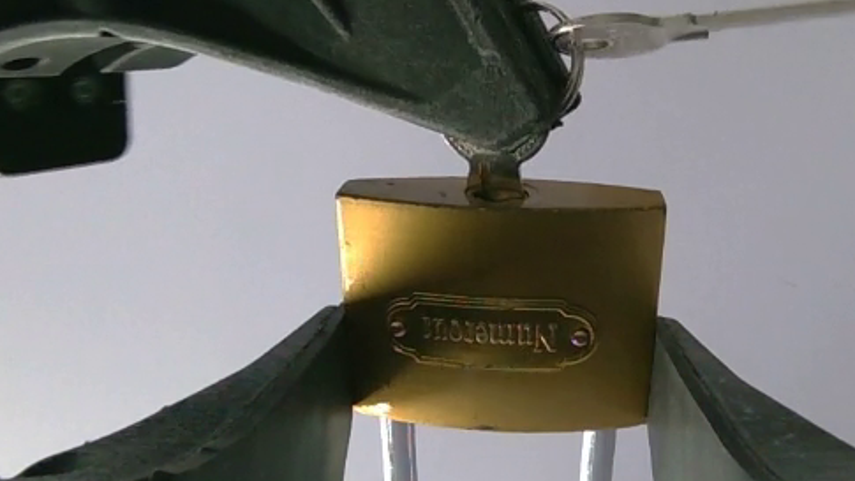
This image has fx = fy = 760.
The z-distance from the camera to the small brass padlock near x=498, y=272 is 13.1cm.
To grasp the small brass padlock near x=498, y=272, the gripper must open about 5.5cm.
